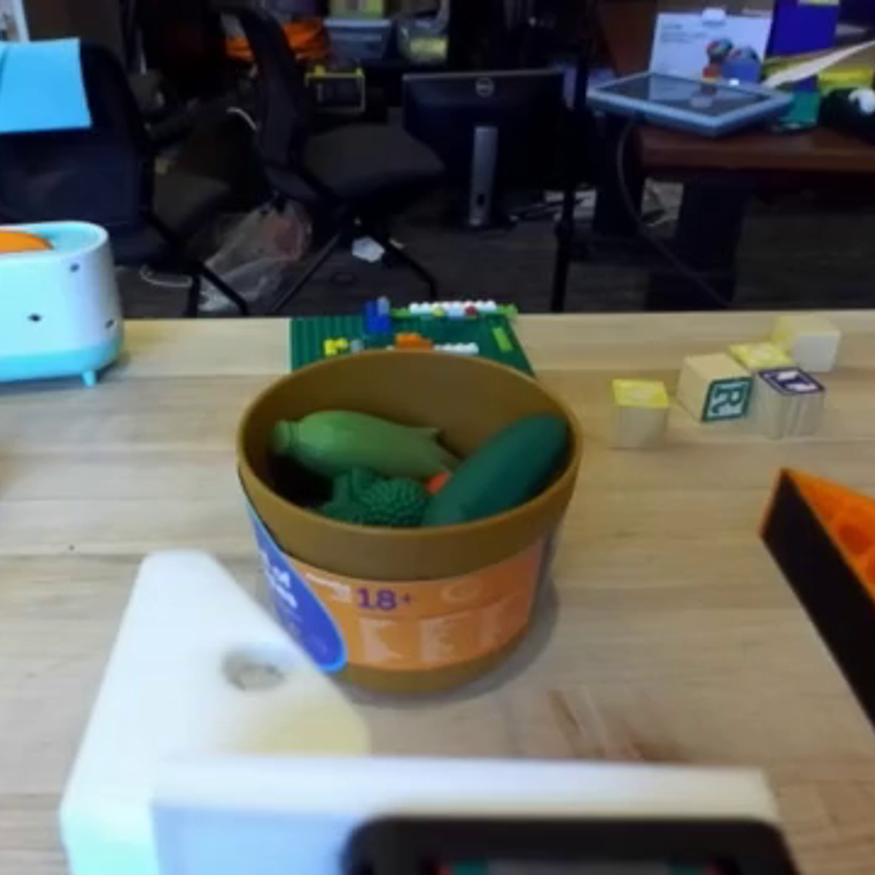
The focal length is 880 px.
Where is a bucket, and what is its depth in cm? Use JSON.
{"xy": [402, 599], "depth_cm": 33.0}
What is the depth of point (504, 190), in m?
3.027
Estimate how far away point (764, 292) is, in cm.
239.9
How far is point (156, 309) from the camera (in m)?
2.281
